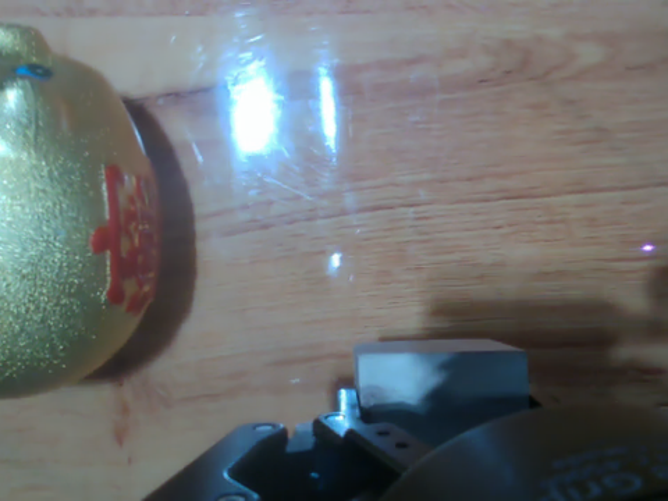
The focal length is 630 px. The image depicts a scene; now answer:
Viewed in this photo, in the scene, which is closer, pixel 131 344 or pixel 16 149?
pixel 16 149

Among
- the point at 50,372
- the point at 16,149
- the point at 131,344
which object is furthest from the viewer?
the point at 131,344

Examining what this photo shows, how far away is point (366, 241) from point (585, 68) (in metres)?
0.142

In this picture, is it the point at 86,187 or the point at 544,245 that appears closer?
the point at 86,187

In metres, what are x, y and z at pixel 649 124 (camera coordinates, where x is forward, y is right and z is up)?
(0.327, 0.162, 0.065)

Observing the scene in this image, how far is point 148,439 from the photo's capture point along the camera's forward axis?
13.80 inches

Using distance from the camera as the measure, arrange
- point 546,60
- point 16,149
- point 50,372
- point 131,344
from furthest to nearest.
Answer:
point 131,344, point 546,60, point 50,372, point 16,149

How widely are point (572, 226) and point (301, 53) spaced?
6.63 inches

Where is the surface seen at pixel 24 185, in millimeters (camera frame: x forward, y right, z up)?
(229, -113, 24)

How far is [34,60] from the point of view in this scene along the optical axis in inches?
10.38

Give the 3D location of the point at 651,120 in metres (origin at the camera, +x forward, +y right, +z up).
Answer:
(0.326, 0.163, 0.067)

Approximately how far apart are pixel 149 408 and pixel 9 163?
171 mm

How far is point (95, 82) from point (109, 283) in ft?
0.292

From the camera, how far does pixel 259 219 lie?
1.108 feet

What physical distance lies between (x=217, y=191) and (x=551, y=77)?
18.4 centimetres

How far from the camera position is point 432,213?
0.334m

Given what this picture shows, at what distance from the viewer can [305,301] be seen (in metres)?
0.341

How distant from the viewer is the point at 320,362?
343 millimetres

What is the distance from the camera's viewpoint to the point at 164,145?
33.6 centimetres

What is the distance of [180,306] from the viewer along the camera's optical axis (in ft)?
1.128

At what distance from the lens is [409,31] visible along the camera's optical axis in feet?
1.074

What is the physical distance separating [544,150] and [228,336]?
0.195 metres

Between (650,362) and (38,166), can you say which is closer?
(38,166)
